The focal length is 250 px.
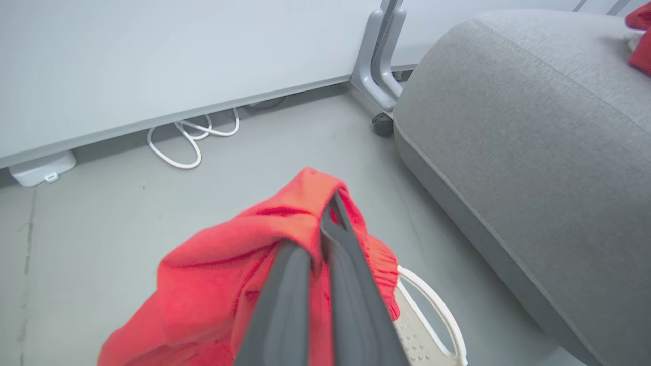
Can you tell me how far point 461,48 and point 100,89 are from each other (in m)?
0.575

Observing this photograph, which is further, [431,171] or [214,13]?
[431,171]

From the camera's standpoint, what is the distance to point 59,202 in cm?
42.3

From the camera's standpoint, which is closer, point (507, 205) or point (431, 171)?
point (507, 205)

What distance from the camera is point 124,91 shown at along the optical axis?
406 millimetres

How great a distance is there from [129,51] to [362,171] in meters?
0.484

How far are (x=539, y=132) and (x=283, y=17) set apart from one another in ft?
1.490

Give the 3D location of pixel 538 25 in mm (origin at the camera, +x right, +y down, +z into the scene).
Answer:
(307, -216, 343)

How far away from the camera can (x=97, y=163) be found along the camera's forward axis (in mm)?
481

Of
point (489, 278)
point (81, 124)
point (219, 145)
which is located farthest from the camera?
point (219, 145)

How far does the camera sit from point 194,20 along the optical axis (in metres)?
0.388

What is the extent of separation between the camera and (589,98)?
0.895ft

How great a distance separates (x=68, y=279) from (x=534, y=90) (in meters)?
0.715

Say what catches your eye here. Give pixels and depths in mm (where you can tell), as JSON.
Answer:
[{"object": "pale panel", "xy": [152, 51], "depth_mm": 387}, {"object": "small white box", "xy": [40, 170]}]

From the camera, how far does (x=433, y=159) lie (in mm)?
458

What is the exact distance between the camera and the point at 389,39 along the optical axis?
65.5 centimetres

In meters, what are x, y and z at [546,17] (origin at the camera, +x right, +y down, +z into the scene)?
(0.343, -0.244, 0.366)

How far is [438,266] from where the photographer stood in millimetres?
480
